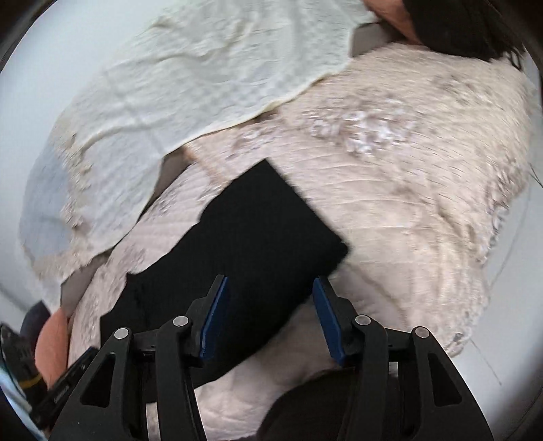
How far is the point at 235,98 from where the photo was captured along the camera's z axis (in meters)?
0.500

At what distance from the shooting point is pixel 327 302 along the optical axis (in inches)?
3.60

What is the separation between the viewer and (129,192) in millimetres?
515

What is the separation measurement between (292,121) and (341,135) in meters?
0.147

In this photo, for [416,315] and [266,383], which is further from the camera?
[266,383]

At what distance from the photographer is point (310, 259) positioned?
0.157 meters

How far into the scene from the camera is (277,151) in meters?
0.305

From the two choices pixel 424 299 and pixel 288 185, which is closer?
pixel 424 299

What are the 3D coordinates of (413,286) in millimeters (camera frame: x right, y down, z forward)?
(103, 42, 119)

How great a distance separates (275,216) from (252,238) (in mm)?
29

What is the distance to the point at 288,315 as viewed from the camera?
0.151m

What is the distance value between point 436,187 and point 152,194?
0.653m

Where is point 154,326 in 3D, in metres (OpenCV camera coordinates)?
(-0.150, 0.128, 0.218)

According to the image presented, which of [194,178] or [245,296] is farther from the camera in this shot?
[194,178]

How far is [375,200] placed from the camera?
17.2cm

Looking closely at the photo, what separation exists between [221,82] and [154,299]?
0.564 m

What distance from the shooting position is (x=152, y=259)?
340 mm

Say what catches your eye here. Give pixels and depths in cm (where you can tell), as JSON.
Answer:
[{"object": "pale floor", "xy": [502, 356]}, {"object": "pants", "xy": [255, 254], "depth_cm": 18.0}]
